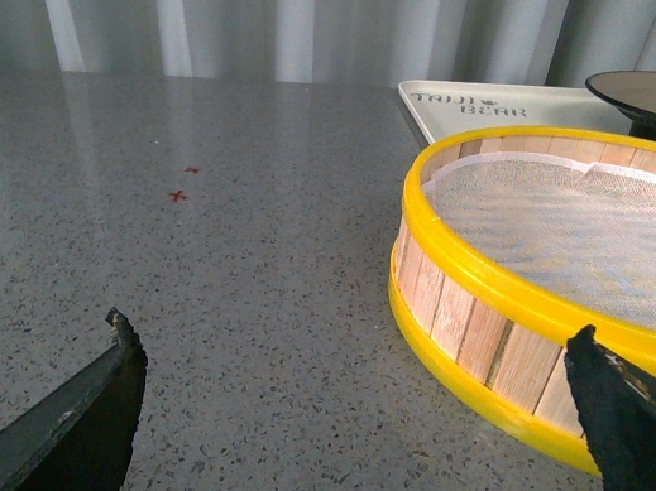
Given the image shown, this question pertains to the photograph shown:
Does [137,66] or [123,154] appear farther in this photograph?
[137,66]

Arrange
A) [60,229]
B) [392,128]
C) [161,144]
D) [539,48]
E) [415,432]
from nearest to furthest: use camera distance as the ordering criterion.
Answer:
[415,432], [60,229], [161,144], [392,128], [539,48]

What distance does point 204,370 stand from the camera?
0.736 ft

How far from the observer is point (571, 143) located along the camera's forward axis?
0.338 meters

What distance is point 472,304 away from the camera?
0.658 feet

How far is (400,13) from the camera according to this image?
629 mm

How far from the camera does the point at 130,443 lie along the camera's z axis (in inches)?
3.53

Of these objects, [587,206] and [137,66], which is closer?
[587,206]

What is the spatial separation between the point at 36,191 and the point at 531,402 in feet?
1.146

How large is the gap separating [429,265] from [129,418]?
0.156m

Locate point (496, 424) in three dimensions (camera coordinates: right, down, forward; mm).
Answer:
(69, 74, 210)

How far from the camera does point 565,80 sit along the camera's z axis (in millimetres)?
693

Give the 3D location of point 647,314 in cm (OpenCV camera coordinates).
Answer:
(14.8, 3.2, 23.9)

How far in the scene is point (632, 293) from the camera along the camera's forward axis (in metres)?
0.253

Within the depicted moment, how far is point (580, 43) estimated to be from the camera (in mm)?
665

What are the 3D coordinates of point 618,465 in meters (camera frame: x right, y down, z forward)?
(0.049, 0.037, 0.087)

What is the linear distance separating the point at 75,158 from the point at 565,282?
0.375m

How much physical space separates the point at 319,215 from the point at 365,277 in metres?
0.078

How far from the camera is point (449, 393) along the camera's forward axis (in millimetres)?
225

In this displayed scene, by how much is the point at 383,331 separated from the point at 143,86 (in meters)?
0.492

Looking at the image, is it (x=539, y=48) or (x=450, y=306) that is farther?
(x=539, y=48)

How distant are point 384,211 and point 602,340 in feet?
0.684

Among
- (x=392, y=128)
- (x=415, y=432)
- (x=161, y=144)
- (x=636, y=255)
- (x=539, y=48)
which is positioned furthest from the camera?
(x=539, y=48)
